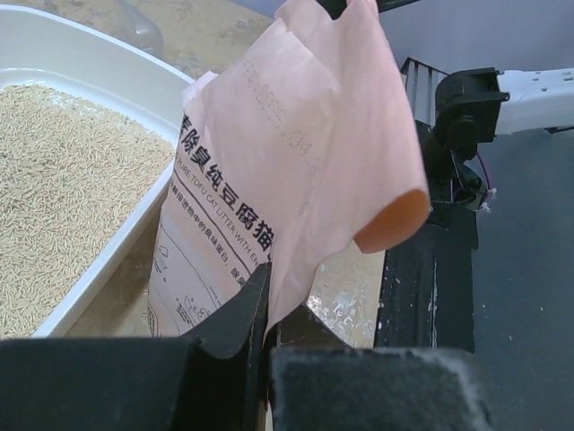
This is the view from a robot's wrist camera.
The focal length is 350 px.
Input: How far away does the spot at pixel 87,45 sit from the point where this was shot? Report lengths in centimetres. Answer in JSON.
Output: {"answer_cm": 38.9}
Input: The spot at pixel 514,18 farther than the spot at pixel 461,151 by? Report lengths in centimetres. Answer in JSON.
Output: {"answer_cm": 16.0}
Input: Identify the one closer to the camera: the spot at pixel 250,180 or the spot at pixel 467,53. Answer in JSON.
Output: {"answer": "spot at pixel 250,180"}
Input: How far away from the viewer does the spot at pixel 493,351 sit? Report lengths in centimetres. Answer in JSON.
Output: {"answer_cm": 38.1}
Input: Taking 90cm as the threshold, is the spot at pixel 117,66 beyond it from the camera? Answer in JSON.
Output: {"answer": false}
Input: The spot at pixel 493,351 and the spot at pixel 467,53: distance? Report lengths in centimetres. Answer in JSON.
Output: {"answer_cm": 54.5}
